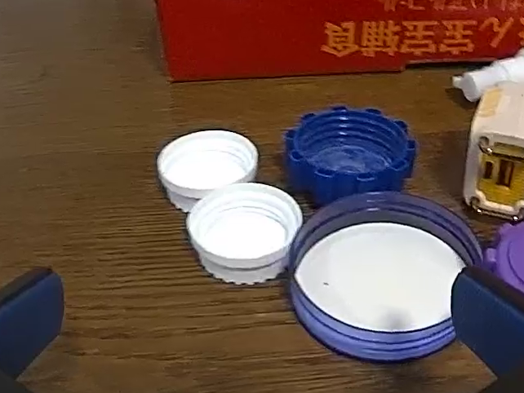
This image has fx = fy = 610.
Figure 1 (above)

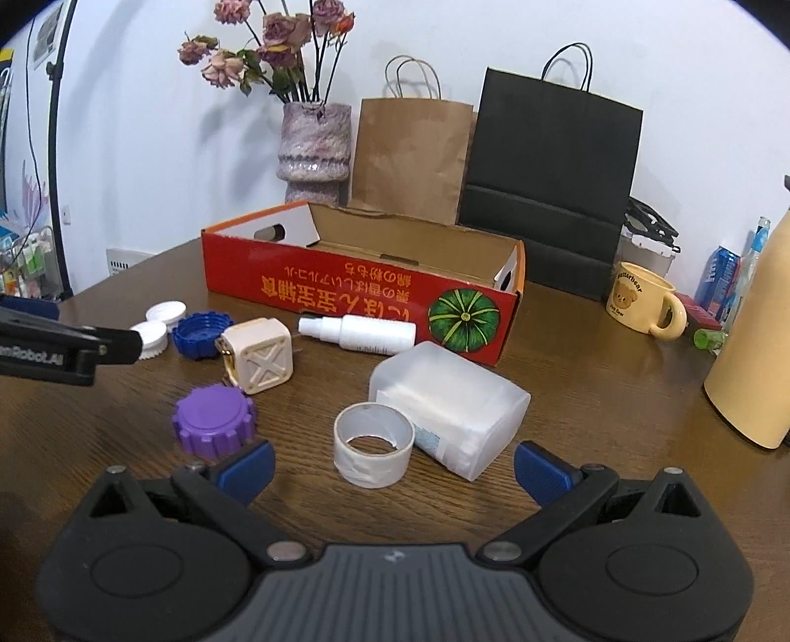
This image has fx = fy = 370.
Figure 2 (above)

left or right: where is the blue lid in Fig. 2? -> left
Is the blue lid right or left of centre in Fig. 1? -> right
